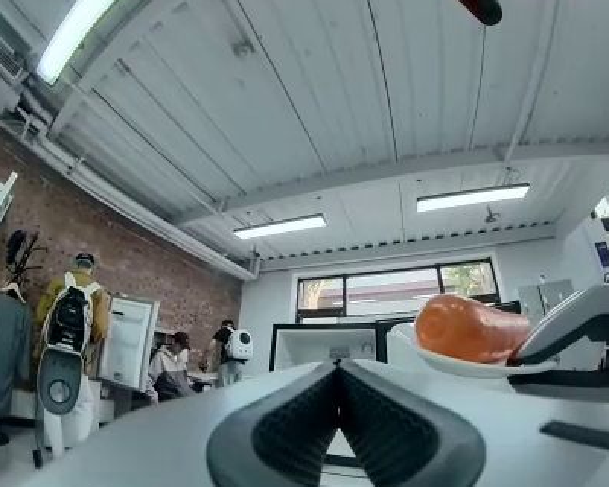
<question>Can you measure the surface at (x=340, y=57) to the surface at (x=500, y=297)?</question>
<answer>3.94m.</answer>
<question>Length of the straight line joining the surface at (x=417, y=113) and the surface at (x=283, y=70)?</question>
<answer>1.13m.</answer>
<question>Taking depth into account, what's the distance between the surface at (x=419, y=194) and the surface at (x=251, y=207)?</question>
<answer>2.05m.</answer>
